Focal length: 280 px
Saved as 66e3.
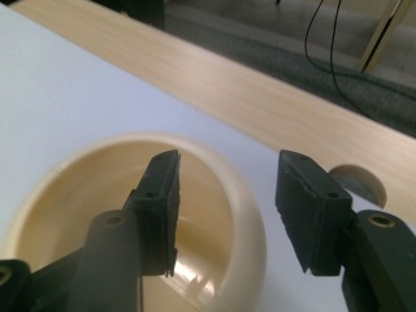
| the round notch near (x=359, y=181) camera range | 248 mm. |
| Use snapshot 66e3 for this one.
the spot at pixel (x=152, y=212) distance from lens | 72 mm. |
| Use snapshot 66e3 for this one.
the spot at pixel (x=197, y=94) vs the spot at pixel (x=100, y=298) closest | The spot at pixel (x=100, y=298). |
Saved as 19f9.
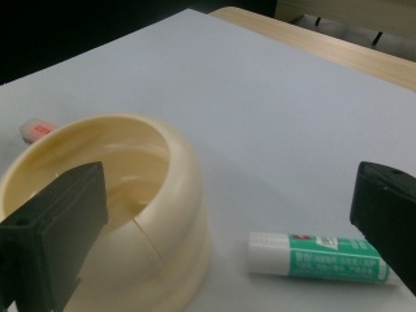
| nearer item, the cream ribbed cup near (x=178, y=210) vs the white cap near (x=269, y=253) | The cream ribbed cup. |
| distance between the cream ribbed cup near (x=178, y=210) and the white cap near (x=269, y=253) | 83 mm. |
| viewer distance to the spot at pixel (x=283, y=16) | 1810 mm. |
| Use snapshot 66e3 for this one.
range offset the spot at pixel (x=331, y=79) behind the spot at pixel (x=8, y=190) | 1069 mm. |
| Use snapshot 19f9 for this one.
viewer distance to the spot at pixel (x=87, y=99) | 348 mm. |
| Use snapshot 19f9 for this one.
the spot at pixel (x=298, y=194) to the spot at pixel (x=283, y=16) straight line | 1878 mm. |
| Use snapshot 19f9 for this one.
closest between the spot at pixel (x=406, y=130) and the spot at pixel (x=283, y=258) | The spot at pixel (x=283, y=258). |
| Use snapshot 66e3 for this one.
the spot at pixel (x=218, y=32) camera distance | 1519 mm. |
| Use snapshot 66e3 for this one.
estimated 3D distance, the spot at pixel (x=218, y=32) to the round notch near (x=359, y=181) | 1449 mm. |
